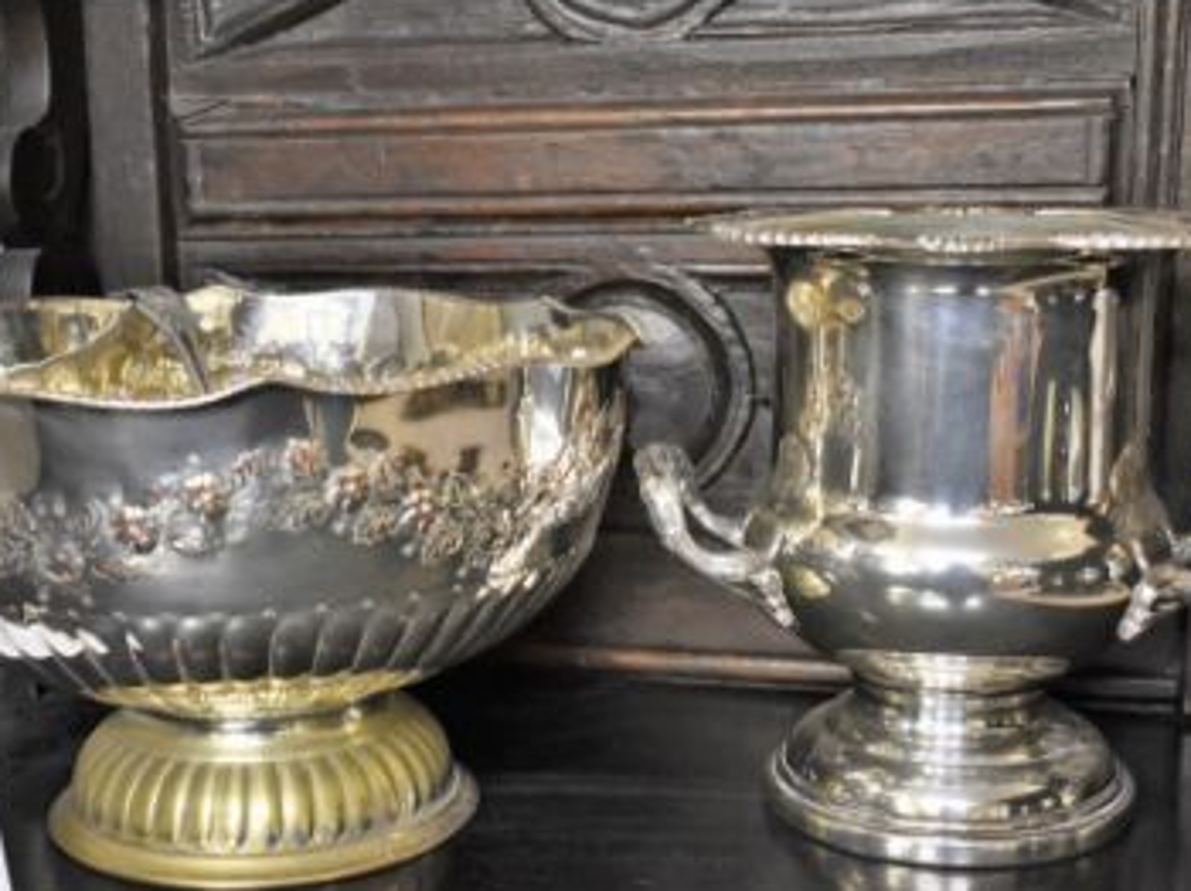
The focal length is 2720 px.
Input: camera to the circular foot at pixel (263, 797) distance pls
I need it in m. Roughly is fine. Leave out the unit.
Output: 1.01
Input: Checking: how far is the silver plate ice bucket at pixel (964, 518) from my camera right now, in m? Roughly is fine. Leave out the unit.
Output: 0.99
Input: From the viewpoint of this shot, is the point at (437, 56) under 0.64 metres away? (Y/N)
Output: N
Input: Distance from the point at (137, 260) to the silver plate ice bucket at pixel (964, 518), in m? Roughly is fine. Leave out the unit.
Output: 0.43
Input: Distance, the circular foot at pixel (263, 797) to the point at (583, 794), in m? Roughly is fine. Leave out the unit.
Output: 0.15
Input: Roughly how far is the point at (437, 56) from the point at (559, 838) in the actual scene, in m? Roughly is fine. Leave out the unit.
Output: 0.36
Input: Estimate the camera's range to the point at (137, 260). I need it in m. Roughly is fine. Leave out the unit.
Output: 1.23
Input: What depth would a depth sensor at the camera report for the point at (559, 838), in m? Roughly is fine. Leave out the unit.
Output: 1.05
